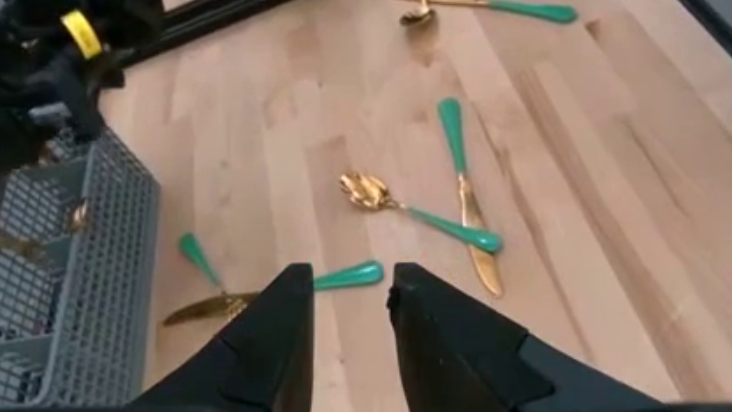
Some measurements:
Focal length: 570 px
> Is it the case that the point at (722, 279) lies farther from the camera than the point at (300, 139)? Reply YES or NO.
NO
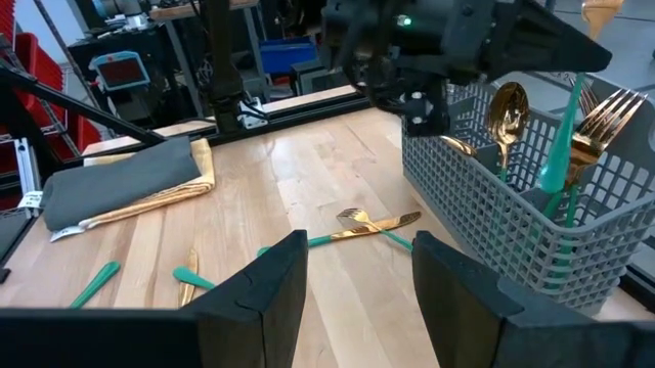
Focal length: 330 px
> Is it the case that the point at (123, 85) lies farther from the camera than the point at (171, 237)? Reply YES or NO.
YES
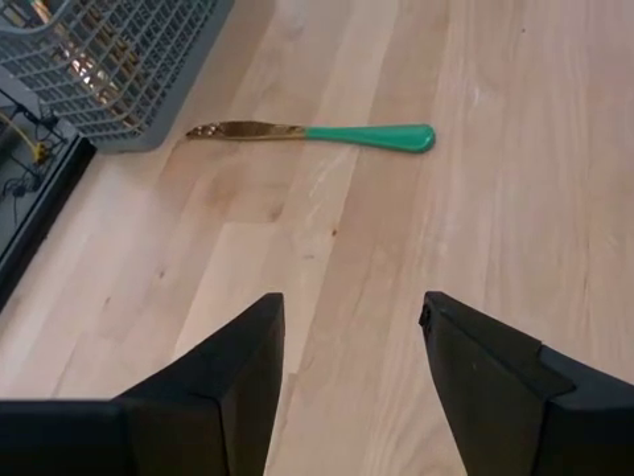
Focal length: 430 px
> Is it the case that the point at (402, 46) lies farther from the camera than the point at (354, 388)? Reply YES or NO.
YES
